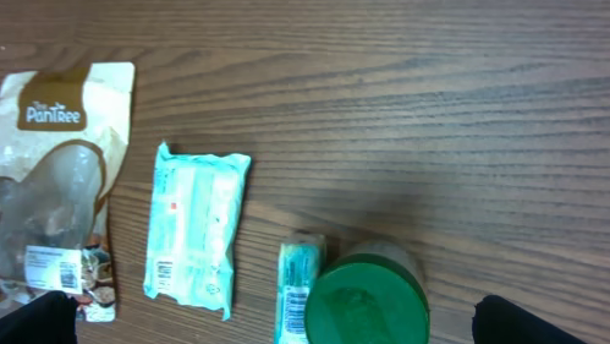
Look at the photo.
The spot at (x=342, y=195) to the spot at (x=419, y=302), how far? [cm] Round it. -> Around 11 centimetres
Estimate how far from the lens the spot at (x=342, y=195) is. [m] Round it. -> Around 0.30 metres
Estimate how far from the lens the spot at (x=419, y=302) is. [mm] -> Around 201 millimetres
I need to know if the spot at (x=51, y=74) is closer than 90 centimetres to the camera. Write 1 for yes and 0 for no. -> 1
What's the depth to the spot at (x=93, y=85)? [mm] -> Around 339 millimetres
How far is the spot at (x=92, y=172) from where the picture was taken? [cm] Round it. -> Around 34 centimetres
